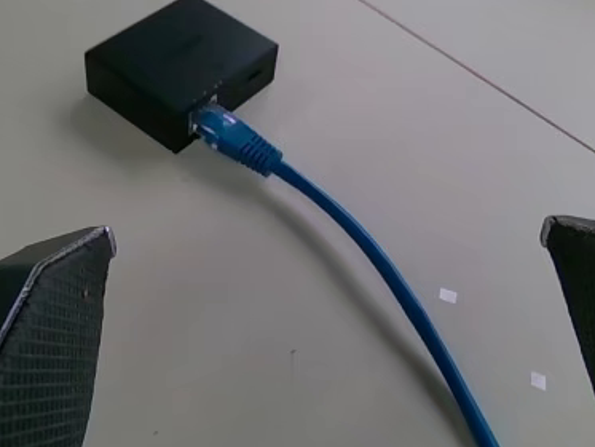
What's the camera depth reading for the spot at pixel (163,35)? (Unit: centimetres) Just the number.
23.1
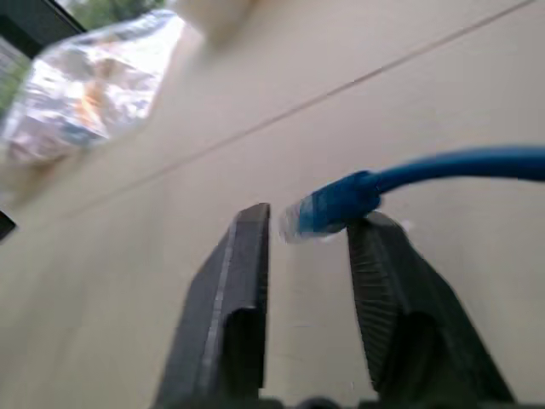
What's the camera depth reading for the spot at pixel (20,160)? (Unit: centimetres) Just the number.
43.1
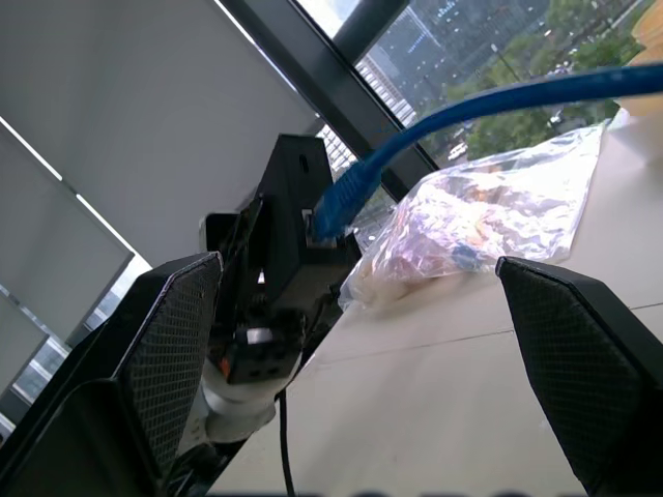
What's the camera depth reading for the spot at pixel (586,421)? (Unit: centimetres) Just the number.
6.9
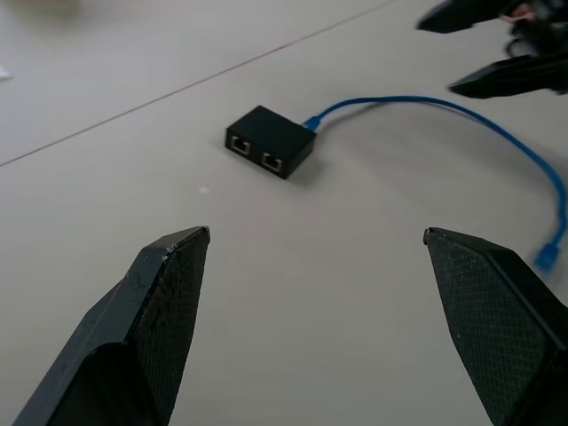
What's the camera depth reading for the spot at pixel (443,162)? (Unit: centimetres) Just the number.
29.1
